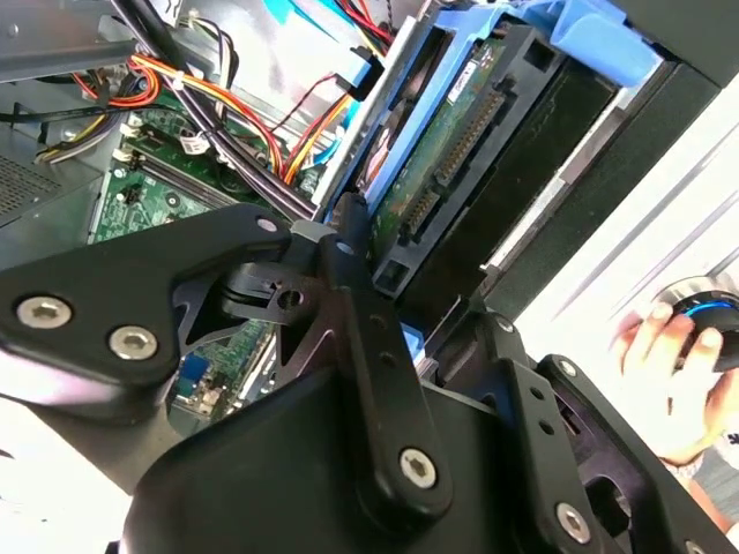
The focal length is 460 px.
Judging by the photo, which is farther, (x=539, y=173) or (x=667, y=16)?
(x=667, y=16)

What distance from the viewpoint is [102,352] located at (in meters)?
0.062

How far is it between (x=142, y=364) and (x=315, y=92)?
11.81 inches

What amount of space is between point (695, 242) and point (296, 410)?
0.401 meters

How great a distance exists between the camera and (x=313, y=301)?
11.1 cm

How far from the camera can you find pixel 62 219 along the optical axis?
33.6cm

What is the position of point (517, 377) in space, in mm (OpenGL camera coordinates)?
(31, -22, -95)

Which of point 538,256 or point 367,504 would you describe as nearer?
point 367,504

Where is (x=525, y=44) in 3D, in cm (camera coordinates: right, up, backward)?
(3.5, 5.1, -9.9)

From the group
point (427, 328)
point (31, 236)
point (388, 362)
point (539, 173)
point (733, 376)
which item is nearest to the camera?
point (388, 362)

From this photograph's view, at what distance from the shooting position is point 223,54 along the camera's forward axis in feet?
0.869

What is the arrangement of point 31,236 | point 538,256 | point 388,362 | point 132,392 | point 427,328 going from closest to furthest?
point 132,392 < point 388,362 < point 427,328 < point 538,256 < point 31,236

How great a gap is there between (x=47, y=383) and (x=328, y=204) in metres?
0.153

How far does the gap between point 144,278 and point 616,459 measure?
0.330ft

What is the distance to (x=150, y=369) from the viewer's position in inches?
2.49

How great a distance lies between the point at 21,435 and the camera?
0.197 ft

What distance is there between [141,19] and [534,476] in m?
0.252

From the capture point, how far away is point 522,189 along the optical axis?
0.113 metres

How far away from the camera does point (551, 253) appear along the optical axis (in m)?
0.187

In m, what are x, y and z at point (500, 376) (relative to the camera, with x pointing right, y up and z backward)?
(0.028, -0.022, -0.098)

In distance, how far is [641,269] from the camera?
378 millimetres

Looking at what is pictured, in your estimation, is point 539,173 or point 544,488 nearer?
point 544,488

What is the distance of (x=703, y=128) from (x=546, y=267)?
0.233 metres
